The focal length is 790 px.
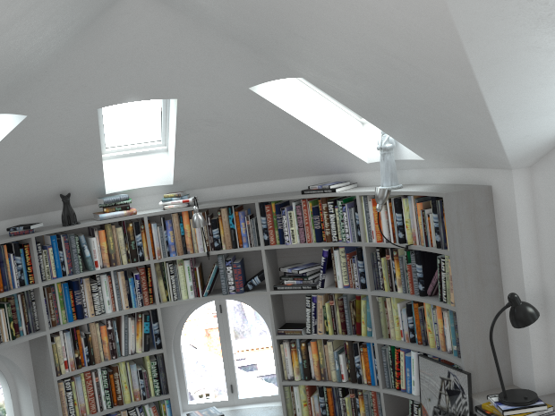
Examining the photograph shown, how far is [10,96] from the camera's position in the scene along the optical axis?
466 cm

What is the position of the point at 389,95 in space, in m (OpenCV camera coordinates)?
(0.63, -0.64, 4.51)

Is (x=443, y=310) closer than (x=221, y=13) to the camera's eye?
No

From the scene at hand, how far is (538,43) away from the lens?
10.9 feet

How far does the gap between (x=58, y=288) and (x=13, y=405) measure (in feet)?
3.58

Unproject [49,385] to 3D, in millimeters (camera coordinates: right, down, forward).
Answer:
(-1809, 1406, 6262)

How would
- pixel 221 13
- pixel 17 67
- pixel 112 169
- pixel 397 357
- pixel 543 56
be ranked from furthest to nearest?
pixel 112 169 → pixel 397 357 → pixel 221 13 → pixel 17 67 → pixel 543 56

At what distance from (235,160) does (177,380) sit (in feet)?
6.94

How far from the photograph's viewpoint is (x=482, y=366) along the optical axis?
5.40 metres

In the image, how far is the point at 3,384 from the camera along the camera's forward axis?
51.1 ft

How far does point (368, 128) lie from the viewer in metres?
6.14

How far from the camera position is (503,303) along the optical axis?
541cm

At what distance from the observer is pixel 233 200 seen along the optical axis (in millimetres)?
6626

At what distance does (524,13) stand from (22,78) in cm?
281

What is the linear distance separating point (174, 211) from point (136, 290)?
2.39ft

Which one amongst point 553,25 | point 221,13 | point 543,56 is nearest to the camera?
point 553,25

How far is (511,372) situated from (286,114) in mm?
2359

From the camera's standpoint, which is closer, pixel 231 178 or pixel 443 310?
pixel 443 310

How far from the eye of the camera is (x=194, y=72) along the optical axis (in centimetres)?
536

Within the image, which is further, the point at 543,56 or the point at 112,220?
the point at 112,220

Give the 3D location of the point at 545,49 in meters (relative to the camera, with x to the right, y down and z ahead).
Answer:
(1.13, -0.67, 3.38)

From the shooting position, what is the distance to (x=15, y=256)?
6.05 meters

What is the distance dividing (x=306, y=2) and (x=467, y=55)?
0.74 m
